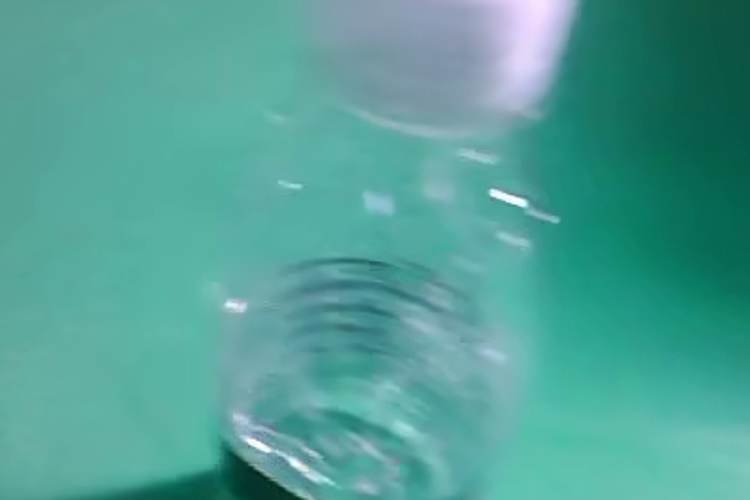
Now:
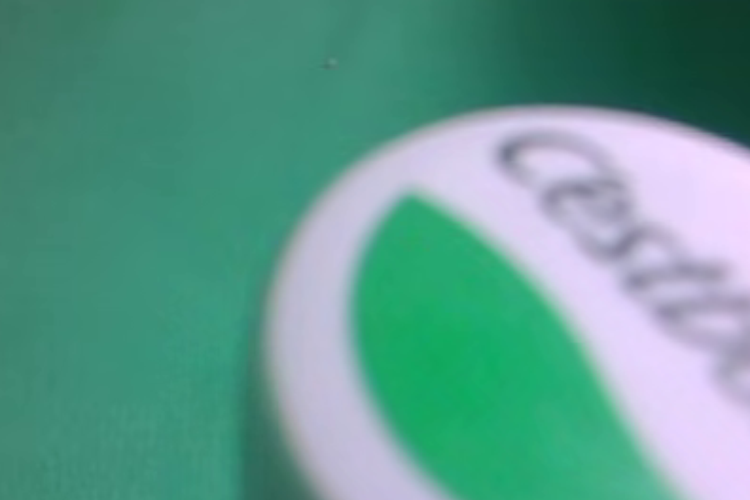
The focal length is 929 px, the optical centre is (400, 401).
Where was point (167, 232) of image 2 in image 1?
[254, 82]
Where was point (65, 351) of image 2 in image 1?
[166, 160]
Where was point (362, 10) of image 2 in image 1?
out of view
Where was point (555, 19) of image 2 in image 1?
out of view
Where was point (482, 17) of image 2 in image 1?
out of view
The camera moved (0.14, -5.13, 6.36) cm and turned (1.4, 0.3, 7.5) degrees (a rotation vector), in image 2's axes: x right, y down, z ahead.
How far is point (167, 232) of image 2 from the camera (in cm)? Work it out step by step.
Same point in image 1: (254, 82)
Lens distortion: small
With the camera's turn undone = (254, 82) rotated by (-1.4, -0.3, -7.5) degrees = (212, 129)
Parallax in y = 129 - 232 = -103 px
Pixels from centre = 129 - 401 = -272 px
Depth = (focal length * move down - pixels from centre * move ahead) / parallax = (929 * (-5.13) - (-272) * 6.36) / (-103) = (-4765.77 - (-1729.92)) / (-103) = -3035.85 / (-103) = 29.5 cm
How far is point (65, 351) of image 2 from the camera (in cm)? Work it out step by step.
Same point in image 1: (166, 160)
Lens distortion: small
With the camera's turn undone = (166, 160) rotated by (-1.4, -0.3, -7.5) degrees = (134, 216)
Parallax in y = 216 - 351 = -135 px
Pixels from centre = 216 - 401 = -185 px
Depth = (focal length * move down - pixels from centre * move ahead) / parallax = (929 * (-5.13) - (-185) * 6.36) / (-135) = (-4765.77 - (-1176.6)) / (-135) = -3589.17 / (-135) = 26.6 cm
